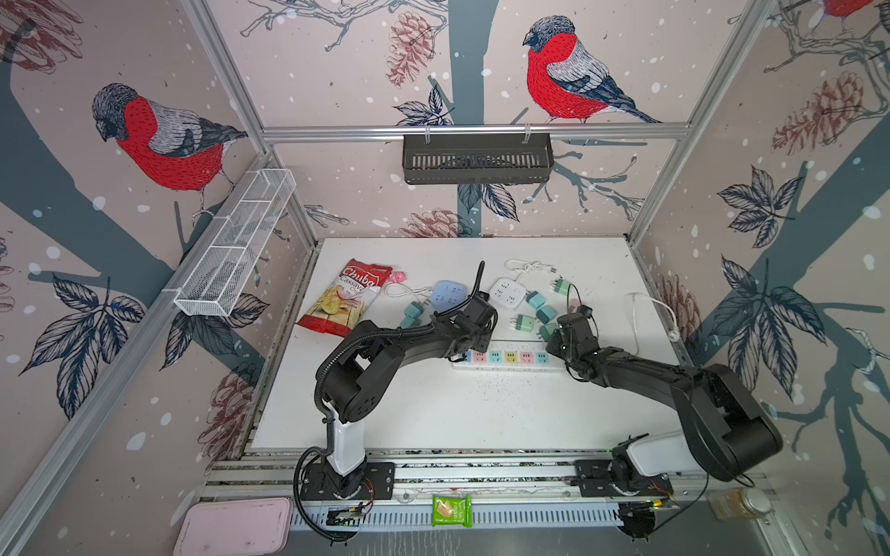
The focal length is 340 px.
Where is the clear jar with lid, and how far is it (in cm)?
(732, 504), 65.4 cm
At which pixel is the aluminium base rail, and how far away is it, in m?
(543, 489), 0.741 m
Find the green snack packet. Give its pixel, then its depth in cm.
(445, 510), 70.2 cm
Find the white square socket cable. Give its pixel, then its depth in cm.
(523, 267), 112.9 cm
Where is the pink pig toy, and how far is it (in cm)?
(397, 277), 110.2 cm
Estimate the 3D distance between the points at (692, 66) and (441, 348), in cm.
91.9
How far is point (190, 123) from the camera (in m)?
0.736
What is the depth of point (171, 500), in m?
0.687
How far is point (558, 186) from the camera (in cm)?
111.9
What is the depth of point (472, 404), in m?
0.861
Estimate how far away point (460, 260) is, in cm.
117.8
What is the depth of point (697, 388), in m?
0.462
